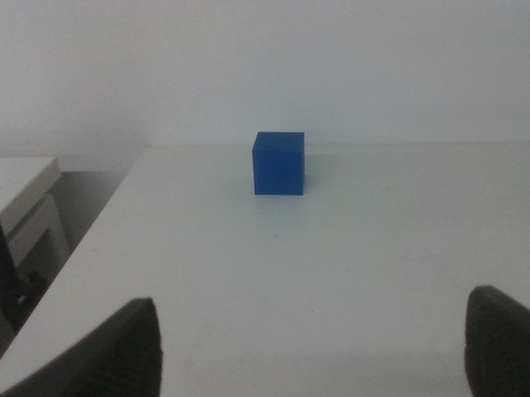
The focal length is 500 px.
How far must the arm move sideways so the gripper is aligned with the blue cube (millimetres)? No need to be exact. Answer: left 27
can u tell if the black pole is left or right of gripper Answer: left
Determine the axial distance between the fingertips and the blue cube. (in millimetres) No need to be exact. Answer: 388
